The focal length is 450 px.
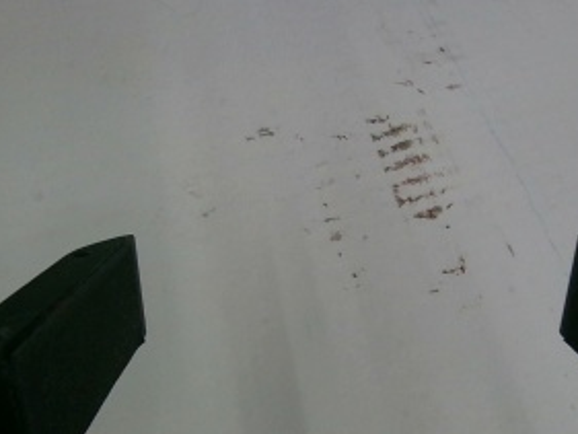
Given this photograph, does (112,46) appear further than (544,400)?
Yes

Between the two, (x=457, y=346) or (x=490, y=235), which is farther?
(x=490, y=235)

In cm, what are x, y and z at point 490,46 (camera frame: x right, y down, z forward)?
(13.7, -11.6, 29.8)

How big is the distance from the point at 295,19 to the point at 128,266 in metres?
0.254

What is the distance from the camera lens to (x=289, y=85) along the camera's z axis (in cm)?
27.3

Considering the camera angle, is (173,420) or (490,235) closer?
(173,420)

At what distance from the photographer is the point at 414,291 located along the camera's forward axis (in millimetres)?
222

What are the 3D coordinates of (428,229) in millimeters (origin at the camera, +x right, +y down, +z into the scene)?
(76, 7, 237)

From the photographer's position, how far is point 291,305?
0.216 metres

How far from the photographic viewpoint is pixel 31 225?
8.94 inches

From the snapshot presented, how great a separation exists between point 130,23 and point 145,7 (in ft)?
0.055

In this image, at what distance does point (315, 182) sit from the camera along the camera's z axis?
0.805ft

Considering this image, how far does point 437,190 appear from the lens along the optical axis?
24.7 cm

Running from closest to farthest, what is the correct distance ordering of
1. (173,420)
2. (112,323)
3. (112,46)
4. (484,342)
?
1. (112,323)
2. (173,420)
3. (484,342)
4. (112,46)

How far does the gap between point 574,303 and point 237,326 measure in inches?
5.94

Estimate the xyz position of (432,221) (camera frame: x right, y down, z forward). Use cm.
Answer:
(7.9, 0.2, 23.9)

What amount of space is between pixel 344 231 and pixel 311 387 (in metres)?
0.080

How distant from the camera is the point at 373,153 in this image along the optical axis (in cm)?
25.6

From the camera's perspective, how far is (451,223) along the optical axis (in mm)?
239

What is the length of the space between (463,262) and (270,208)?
10.6cm

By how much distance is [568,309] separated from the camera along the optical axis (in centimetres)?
9.2

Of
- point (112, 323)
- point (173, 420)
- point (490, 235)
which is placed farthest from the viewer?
point (490, 235)

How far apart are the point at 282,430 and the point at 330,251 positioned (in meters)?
0.087
